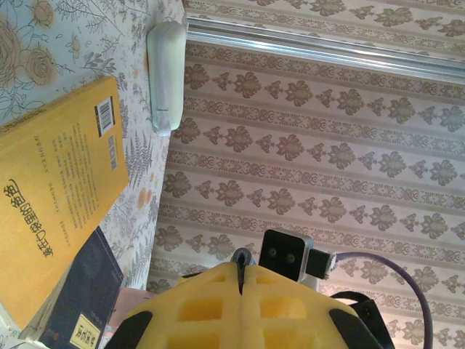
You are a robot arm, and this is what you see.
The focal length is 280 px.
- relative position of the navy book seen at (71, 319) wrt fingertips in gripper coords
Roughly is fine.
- 18cm to the left, 21cm down and 14cm forward
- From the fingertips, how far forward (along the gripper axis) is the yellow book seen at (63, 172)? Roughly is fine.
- 15cm
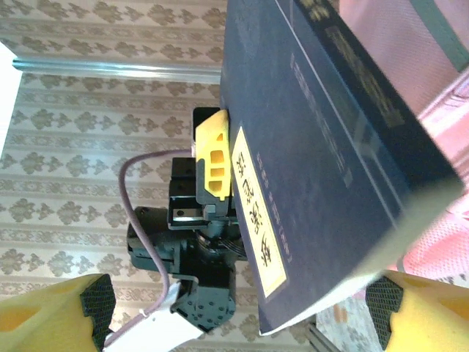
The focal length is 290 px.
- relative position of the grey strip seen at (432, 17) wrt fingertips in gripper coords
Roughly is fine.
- 12cm to the right, 9cm up and 13cm forward
